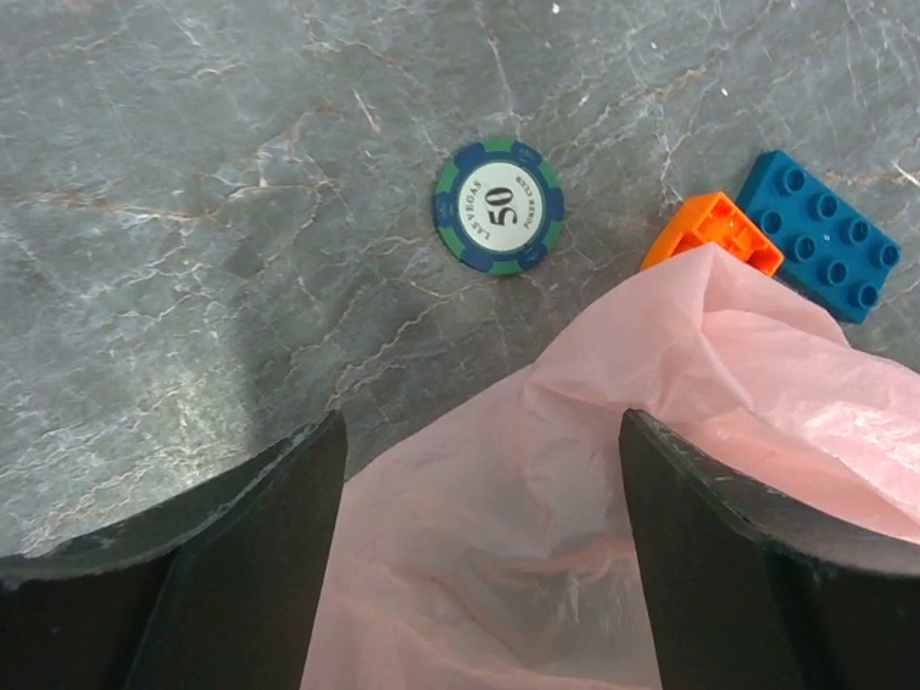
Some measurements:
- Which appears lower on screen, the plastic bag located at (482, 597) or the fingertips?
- The plastic bag located at (482, 597).
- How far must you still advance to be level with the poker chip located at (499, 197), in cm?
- 7 cm.
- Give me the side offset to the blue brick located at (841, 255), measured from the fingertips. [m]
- 0.12 m right.
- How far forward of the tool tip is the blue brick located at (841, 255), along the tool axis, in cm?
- 8 cm.
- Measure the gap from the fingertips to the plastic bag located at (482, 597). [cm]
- 5 cm.
